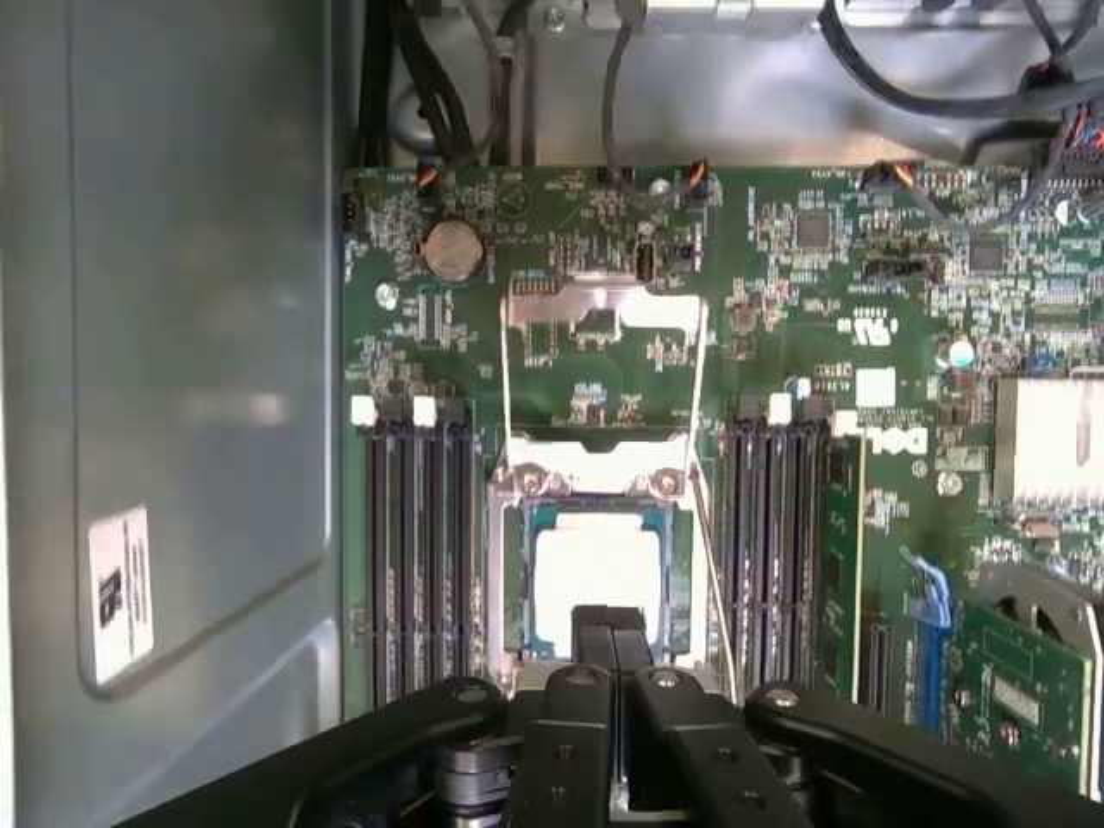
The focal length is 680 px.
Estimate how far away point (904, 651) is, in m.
0.23
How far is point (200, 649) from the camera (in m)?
0.16
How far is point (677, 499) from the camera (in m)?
0.23
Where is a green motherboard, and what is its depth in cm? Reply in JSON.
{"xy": [818, 388], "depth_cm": 23.2}
